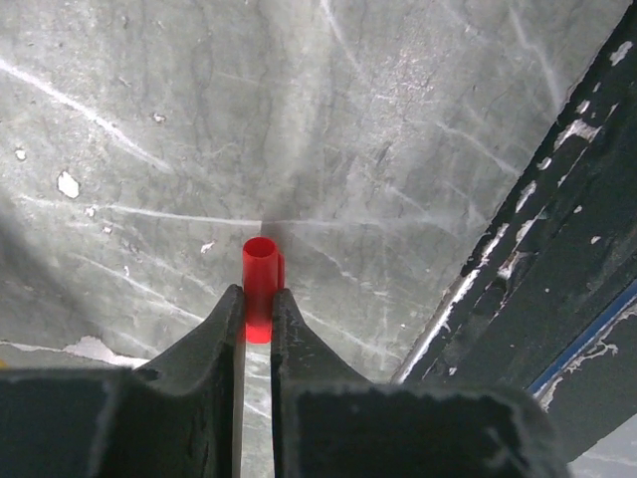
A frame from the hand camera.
Input: What is the Euclidean distance between pixel <502, 121> and pixel <567, 302>?
Options: 25 centimetres | 5 centimetres | 14 centimetres | 8 centimetres
Output: 8 centimetres
Input: Is pixel <67, 133> nearer to the point the photo was taken from than pixel <559, 398>?
Options: No | Yes
Output: Yes
Input: Along the optical axis, what's the offset from pixel <402, 349> to pixel <630, 435>?
Options: 8 centimetres | 5 centimetres
Output: 5 centimetres
Input: Please determine whether pixel <502, 121> is closer to the camera than pixel <590, 352>.
Options: No | Yes
Output: Yes
Input: What distance separates pixel <567, 302> from the camera?
Options: 4 centimetres | 17 centimetres | 9 centimetres | 2 centimetres
Output: 17 centimetres
Input: Distance of pixel <402, 349> relative to pixel <590, 352>?
Options: 7 centimetres | 14 centimetres
Output: 7 centimetres
Input: Calculate the distance from pixel <559, 398> to pixel <630, 435>.
Options: 12 centimetres | 6 centimetres | 1 centimetre | 3 centimetres
Output: 6 centimetres
